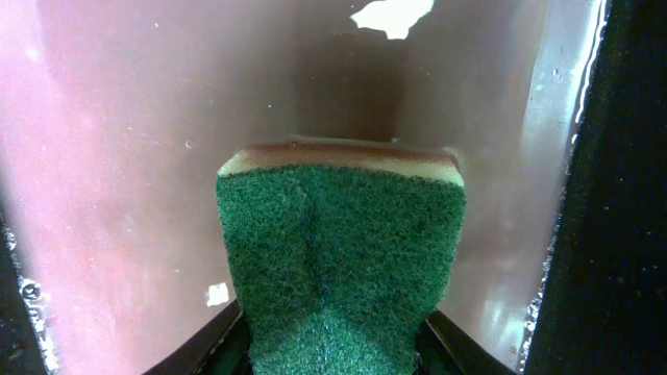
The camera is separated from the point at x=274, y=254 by 8 cm.
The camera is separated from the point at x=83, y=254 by 11 cm.
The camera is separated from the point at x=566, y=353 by 10 cm.
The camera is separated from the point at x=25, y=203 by 10 cm.
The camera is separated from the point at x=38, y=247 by 11 cm.
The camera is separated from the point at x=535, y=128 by 9 cm.
